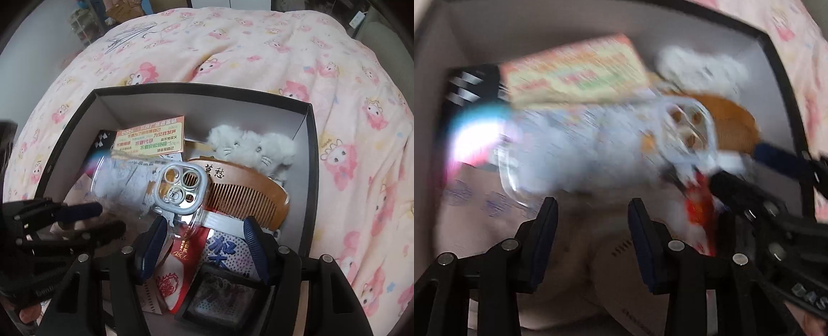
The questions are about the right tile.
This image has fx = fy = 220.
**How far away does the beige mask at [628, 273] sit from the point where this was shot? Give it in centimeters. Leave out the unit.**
12.0

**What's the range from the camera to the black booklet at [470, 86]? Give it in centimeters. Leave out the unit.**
12.3

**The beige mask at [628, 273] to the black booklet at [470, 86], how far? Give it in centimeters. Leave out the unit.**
16.4

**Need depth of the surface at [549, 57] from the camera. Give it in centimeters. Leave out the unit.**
14.4

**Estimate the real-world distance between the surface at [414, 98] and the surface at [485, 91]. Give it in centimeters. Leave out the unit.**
5.4

